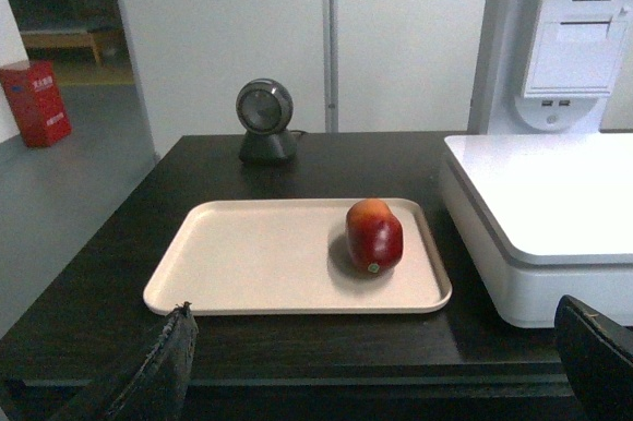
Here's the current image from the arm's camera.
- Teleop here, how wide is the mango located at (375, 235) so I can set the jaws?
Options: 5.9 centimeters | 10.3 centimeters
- 5.9 centimeters
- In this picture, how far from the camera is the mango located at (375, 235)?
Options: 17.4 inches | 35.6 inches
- 17.4 inches
